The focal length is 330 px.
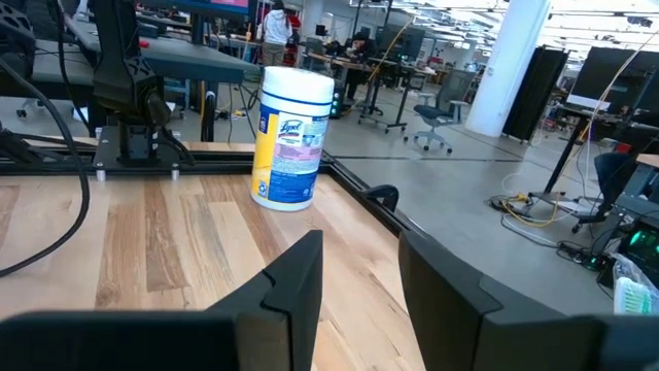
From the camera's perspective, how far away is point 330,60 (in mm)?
5206

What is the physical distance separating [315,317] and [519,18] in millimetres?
6604

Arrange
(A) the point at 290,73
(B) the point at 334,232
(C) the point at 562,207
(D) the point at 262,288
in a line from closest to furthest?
1. (D) the point at 262,288
2. (A) the point at 290,73
3. (B) the point at 334,232
4. (C) the point at 562,207

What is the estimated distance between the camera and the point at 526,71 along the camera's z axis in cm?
566.7

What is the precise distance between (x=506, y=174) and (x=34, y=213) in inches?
181.69

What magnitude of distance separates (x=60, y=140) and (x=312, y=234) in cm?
69.5

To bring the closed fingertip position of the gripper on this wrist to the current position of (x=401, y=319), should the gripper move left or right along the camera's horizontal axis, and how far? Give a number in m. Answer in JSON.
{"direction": "right", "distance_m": 0.070}

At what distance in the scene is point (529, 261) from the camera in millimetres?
2370

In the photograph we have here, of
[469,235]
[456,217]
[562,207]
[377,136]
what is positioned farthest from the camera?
[377,136]

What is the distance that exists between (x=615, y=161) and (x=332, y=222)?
3.294 m

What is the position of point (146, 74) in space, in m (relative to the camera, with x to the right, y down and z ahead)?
(-0.274, -0.168, 0.500)

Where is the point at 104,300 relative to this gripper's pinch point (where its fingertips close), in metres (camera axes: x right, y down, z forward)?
(-0.226, 0.090, 0.209)

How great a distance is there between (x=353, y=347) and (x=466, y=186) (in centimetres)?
354.0

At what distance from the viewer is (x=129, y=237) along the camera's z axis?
0.411 metres

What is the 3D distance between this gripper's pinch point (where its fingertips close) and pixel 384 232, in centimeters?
45.3

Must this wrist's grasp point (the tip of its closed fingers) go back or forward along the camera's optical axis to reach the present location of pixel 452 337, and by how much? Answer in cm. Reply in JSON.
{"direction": "back", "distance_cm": 4.0}

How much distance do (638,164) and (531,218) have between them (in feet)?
3.002

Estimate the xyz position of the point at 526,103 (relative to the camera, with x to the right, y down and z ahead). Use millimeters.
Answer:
(3405, -1435, 5746)

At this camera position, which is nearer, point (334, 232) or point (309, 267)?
point (309, 267)

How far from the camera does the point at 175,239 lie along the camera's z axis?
0.425m

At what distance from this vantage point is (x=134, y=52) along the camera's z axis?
0.482 metres

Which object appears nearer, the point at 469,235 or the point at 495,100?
the point at 469,235

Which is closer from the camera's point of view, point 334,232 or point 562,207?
point 334,232

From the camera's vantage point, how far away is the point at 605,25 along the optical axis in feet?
15.555

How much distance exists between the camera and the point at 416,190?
3193mm

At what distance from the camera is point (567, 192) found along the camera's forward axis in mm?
3587

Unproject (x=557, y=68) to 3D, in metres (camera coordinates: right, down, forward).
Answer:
(3.689, -1.911, 5.371)
